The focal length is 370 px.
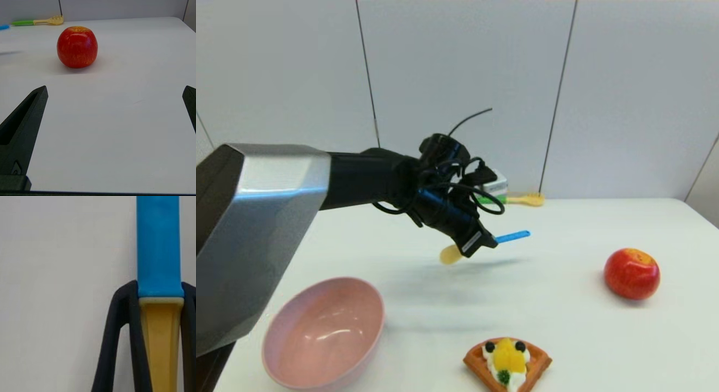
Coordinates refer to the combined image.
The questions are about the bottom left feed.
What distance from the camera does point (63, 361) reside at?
18.2cm

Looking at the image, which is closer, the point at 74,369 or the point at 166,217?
the point at 166,217

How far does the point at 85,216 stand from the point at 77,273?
3.0cm

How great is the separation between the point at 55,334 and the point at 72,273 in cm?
3.2

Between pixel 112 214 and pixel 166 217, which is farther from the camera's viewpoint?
pixel 112 214

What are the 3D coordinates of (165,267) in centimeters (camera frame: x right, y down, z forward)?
(2.1, -0.8, 11.2)

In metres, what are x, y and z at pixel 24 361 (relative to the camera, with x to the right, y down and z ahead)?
(-0.036, 0.034, 0.185)

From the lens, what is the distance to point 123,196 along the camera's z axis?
19.1 centimetres

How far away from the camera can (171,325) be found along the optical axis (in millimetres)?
113

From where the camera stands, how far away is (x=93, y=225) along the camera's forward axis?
0.191 metres

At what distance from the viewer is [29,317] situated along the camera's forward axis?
0.615ft

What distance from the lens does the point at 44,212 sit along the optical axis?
0.195 meters

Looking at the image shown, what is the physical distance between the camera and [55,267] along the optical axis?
0.623 feet

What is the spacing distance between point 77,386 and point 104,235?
0.254 feet

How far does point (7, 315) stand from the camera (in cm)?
18.9

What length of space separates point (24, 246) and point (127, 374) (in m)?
0.083

